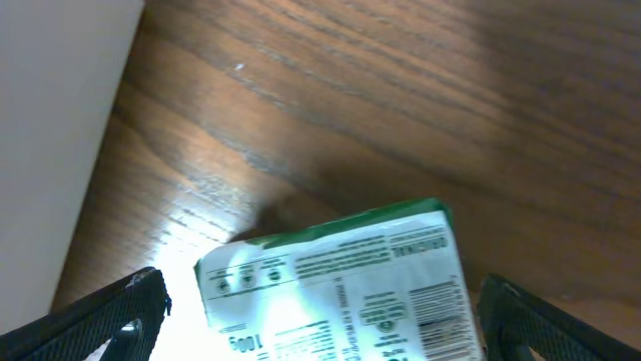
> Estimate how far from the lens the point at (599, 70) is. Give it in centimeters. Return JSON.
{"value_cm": 12.7}
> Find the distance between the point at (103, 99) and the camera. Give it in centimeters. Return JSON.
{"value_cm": 13.1}
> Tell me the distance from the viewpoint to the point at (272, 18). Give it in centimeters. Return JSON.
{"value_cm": 13.4}
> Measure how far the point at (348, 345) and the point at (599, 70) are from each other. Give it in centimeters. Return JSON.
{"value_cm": 14.1}
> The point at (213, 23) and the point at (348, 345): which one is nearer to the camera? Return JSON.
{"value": "point at (348, 345)"}
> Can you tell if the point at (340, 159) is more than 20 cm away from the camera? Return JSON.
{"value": false}
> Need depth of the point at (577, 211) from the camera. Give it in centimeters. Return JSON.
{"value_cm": 12.7}
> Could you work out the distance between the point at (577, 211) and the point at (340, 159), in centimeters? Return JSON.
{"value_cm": 9.6}
